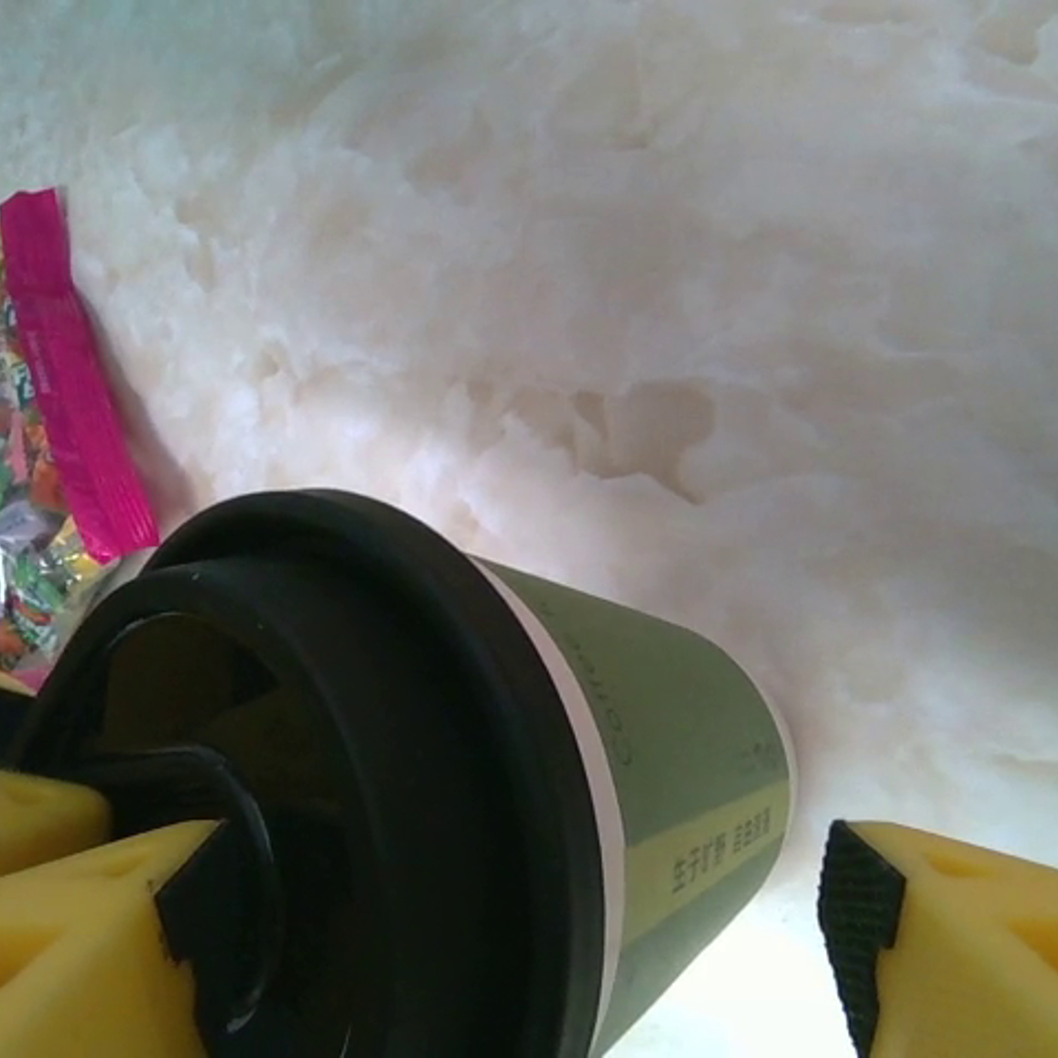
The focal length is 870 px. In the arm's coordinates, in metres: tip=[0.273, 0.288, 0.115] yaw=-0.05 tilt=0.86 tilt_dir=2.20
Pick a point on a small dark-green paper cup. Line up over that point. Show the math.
Small dark-green paper cup: pixel (675, 759)
Where the gripper would land: (537, 865)
Error right in the picture: about 0.006 m
Error up in the picture: about 0.009 m
Picture right, in the arm's axes = (cos(yaw), sin(yaw)) = (cos(-0.05), sin(-0.05)) = (0.999, -0.050)
Picture up, in the arm's axes = (-sin(yaw), cos(yaw)) = (0.050, 0.999)
Move = error right * picture right + error up * picture up = 0.006 * (0.999, -0.050) + 0.009 * (0.050, 0.999) = (0.006, 0.009) m
Target = tip + move = (0.273, 0.288) + (0.006, 0.009) = (0.279, 0.297) m
Distance to move = sqrt(0.006^2 + 0.009^2) = 0.011 m
Lined up already (within 0.02 m)? 0.011 < 0.02, so yes
